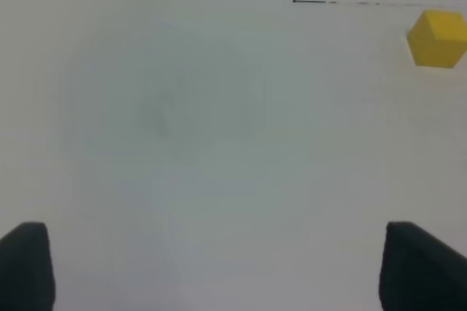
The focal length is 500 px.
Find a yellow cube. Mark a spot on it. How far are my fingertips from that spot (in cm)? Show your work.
Where the fingertips would meet: pixel (222, 238), depth ≈ 12.4 cm
Yellow cube: pixel (436, 39), depth ≈ 47.7 cm
Ahead = object depth - fingertip depth = 47.7 - 12.4 = 35.3 cm
Right of the fingertips ≈ 21.3 cm
Down from the fingertips ≈ -10.4 cm
Straight-line distance = √(ahead² + right² + down²) = √(35.3² + 21.3² + (-10.4)²) = 42.5 cm
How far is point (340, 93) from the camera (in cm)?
46.8
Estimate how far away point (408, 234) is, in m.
0.111
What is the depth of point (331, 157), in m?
0.424
